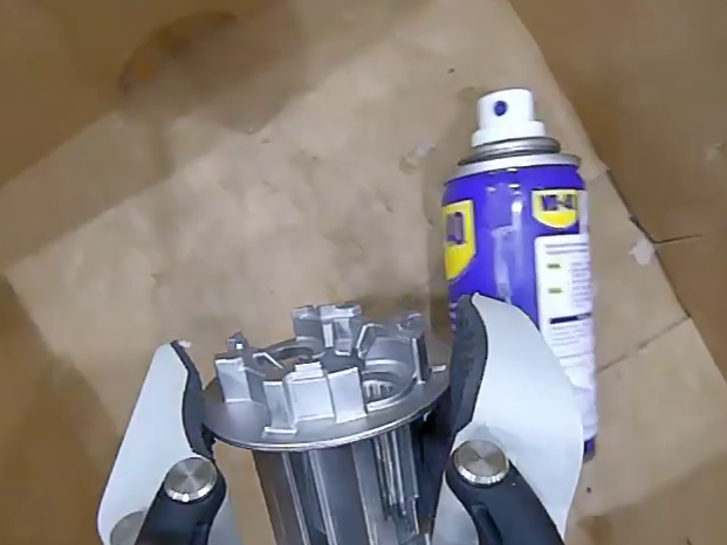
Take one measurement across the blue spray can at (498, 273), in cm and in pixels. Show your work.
Real span ≈ 4.5 cm
Edges: (445, 276), (592, 269)
Apparent span = √((592 - 445)² + (276 - 269)²) = 147 px
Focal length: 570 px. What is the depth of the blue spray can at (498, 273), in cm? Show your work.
Depth = focal length × real span / apparent span = 570 × 4.5 / 147 = 17.4 cm
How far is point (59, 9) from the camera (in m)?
0.138
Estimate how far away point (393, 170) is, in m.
0.206
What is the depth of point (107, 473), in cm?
20.9
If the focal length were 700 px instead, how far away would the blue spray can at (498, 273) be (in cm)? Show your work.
Depth = focal length × real span / apparent span = 700 × 4.5 / 147 = 21.4 cm
